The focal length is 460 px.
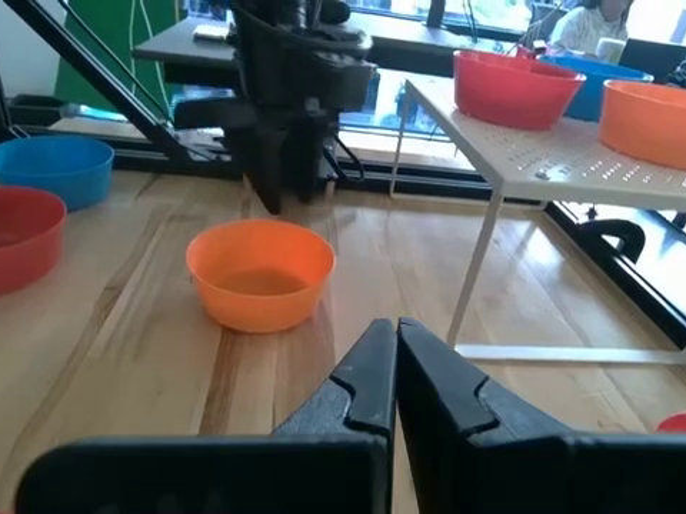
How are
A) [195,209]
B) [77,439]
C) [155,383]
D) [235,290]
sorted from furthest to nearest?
[195,209] > [235,290] > [155,383] > [77,439]

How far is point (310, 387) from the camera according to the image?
32.4 cm

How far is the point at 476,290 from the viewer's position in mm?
456

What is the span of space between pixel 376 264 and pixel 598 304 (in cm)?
22.6

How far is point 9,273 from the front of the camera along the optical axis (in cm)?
36.1

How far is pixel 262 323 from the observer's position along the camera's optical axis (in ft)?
1.172

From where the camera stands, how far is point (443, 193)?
0.646 metres

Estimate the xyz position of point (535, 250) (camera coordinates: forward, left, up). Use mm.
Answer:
(544, -227, 7)

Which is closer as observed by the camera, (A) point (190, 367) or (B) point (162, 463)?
(B) point (162, 463)

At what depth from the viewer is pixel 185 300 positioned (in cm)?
39.2

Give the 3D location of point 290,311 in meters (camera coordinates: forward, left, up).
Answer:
(0.357, 0.040, -0.042)

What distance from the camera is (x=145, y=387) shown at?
309mm

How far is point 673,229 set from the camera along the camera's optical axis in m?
2.683

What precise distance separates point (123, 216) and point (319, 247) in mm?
241

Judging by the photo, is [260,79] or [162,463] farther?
[260,79]

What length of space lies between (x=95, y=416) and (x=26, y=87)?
3.452 metres

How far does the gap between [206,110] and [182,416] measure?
203mm

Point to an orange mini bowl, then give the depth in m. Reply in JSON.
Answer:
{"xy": [262, 276], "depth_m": 0.415}
